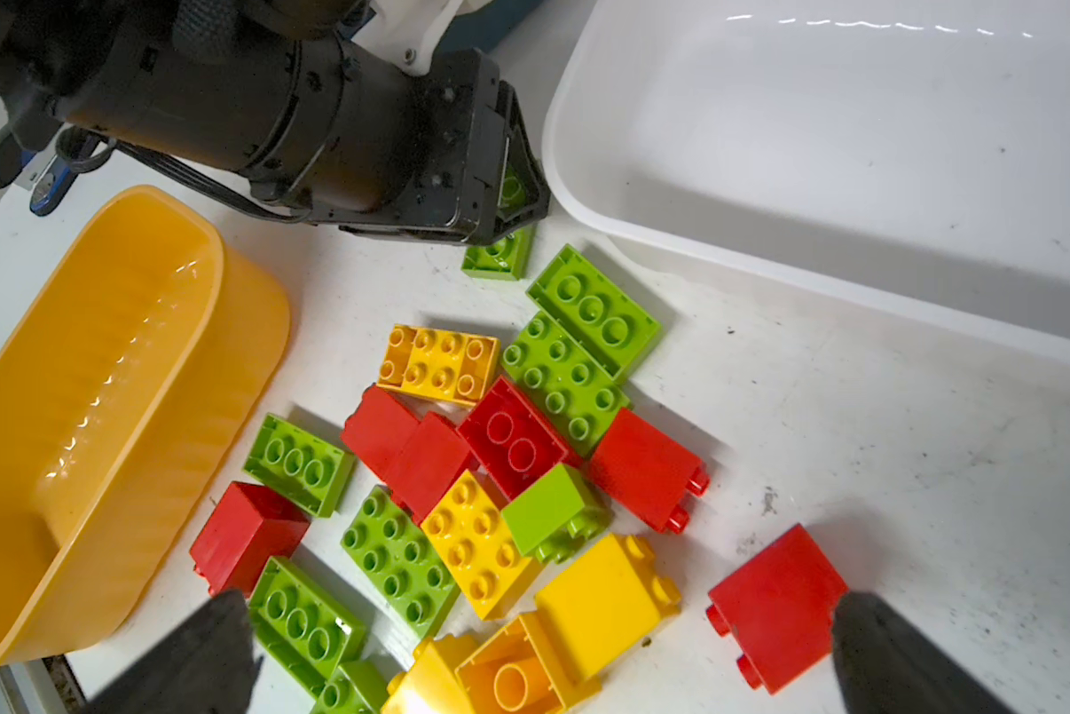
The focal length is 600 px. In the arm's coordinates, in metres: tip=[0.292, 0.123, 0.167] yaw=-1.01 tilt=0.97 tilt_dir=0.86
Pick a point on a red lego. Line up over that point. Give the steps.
Red lego: at (771, 605)
Spot straight below the gripper: (699, 597)
Offset right in the picture ≈ 0.028 m
Offset up in the picture ≈ -0.001 m
Picture right, in the arm's axes = (cos(yaw), sin(yaw)) = (cos(-1.01), sin(-1.01)) = (0.532, -0.847)
Picture up, in the arm's axes = (-sin(yaw), cos(yaw)) = (0.847, 0.532)
Move = offset right × picture right + offset up × picture up = 0.028 × (0.532, -0.847) + (-0.001) × (0.847, 0.532) = (0.014, -0.024) m
Goal = tip + move = (0.292, 0.123) + (0.014, -0.024) = (0.306, 0.099) m
Length of the move = √(0.014² + (-0.024)²) = 0.028 m
Already lined up (within 0.02 m)? 0.028 ≥ 0.02, so no
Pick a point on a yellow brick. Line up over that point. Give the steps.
Yellow brick: at (611, 598)
Spot straight below the gripper: (699, 597)
Offset right in the picture ≈ -0.026 m
Offset up in the picture ≈ 0.001 m
Picture right, in the arm's axes = (cos(yaw), sin(yaw)) = (cos(-1.01), sin(-1.01)) = (0.532, -0.847)
Picture up, in the arm's axes = (-sin(yaw), cos(yaw)) = (0.847, 0.532)
Move = offset right × picture right + offset up × picture up = -0.026 × (0.532, -0.847) + 0.001 × (0.847, 0.532) = (-0.013, 0.023) m
Goal = tip + move = (0.292, 0.123) + (-0.013, 0.023) = (0.279, 0.146) m
Length of the move = √((-0.013)² + 0.023²) = 0.026 m
Already lined up (within 0.02 m)? 0.026 ≥ 0.02, so no
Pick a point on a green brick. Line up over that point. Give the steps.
Green brick: at (387, 545)
Spot straight below the gripper: (699, 597)
Offset right in the picture ≈ -0.141 m
Offset up in the picture ≈ 0.020 m
Picture right, in the arm's axes = (cos(yaw), sin(yaw)) = (cos(-1.01), sin(-1.01)) = (0.532, -0.847)
Picture up, in the arm's axes = (-sin(yaw), cos(yaw)) = (0.847, 0.532)
Move = offset right × picture right + offset up × picture up = -0.141 × (0.532, -0.847) + 0.020 × (0.847, 0.532) = (-0.058, 0.130) m
Goal = tip + move = (0.292, 0.123) + (-0.058, 0.130) = (0.234, 0.253) m
Length of the move = √((-0.058)² + 0.130²) = 0.142 m
Already lined up (within 0.02 m)? 0.142 ≥ 0.02, so no
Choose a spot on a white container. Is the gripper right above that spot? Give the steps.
White container: at (996, 105)
Spot straight below the gripper: (699, 597)
Offset right in the picture ≈ 0.142 m
Offset up in the picture ≈ 0.172 m
Picture right, in the arm's axes = (cos(yaw), sin(yaw)) = (cos(-1.01), sin(-1.01)) = (0.532, -0.847)
Picture up, in the arm's axes = (-sin(yaw), cos(yaw)) = (0.847, 0.532)
Move = offset right × picture right + offset up × picture up = 0.142 × (0.532, -0.847) + 0.172 × (0.847, 0.532) = (0.221, -0.029) m
Goal = tip + move = (0.292, 0.123) + (0.221, -0.029) = (0.513, 0.094) m
Length of the move = √(0.221² + (-0.029)²) = 0.223 m
Lined up (within 0.02 m)? 0.223 ≥ 0.02, so no
